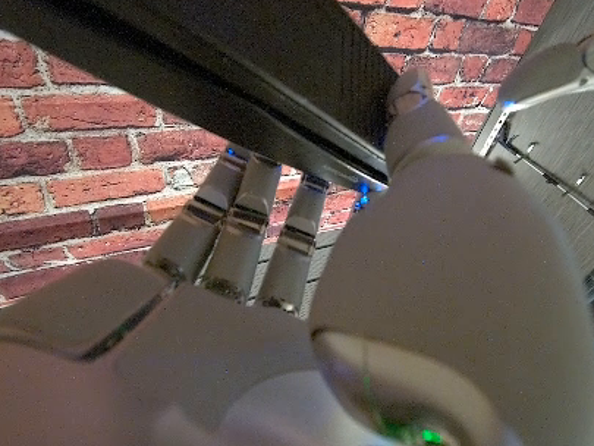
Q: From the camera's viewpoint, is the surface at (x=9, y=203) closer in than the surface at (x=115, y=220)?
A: yes
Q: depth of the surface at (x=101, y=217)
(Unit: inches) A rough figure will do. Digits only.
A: 26
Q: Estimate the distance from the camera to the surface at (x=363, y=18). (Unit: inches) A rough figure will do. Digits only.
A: 25
